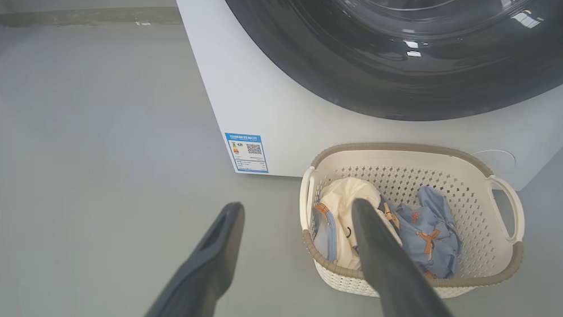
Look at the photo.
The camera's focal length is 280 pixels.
**Question:** Which is farther away in this picture, the door @ (396,94) or point (264,157)?
**Answer:** point (264,157)

**Question:** distance from camera to point (82,206) (meters)?
**Answer:** 0.584 m

**Question:** Give the depth of point (248,181) relative to the camera. Report lengths in meters.
**Answer:** 0.587 m

**Question:** Give me the depth of point (266,59). Report lengths in meters.
**Answer:** 0.375 m

**Question:** nearer the camera? point (114,23) or point (201,205)
**Answer:** point (201,205)

**Question:** What depth does the camera see point (412,71) at (meters)?
**Answer:** 0.325 m

**Question:** Compute the norm of the vector from point (412,71) to point (264,157). Report lengths in meters.
**Answer:** 0.299 m

**Question:** Length of the straight line joining point (82,206) and the door @ (396,94) (meters)?
**Answer:** 0.616 m

